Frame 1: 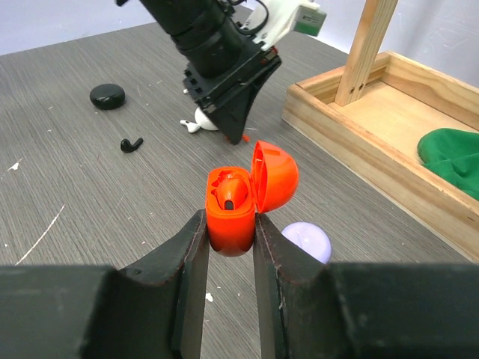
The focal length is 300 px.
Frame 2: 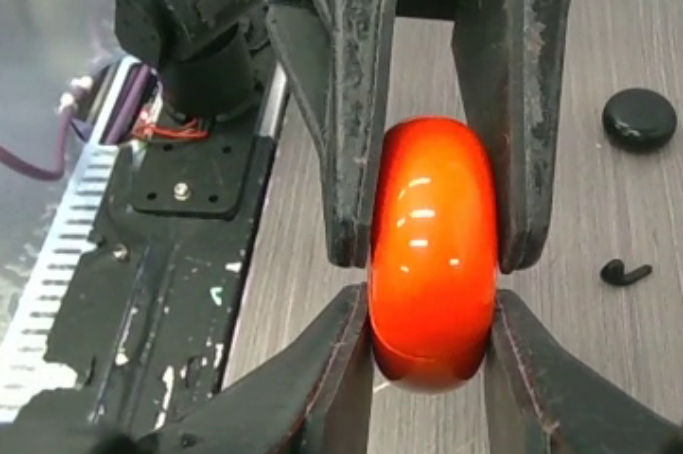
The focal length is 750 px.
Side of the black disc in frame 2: right.
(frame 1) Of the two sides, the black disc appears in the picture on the left.
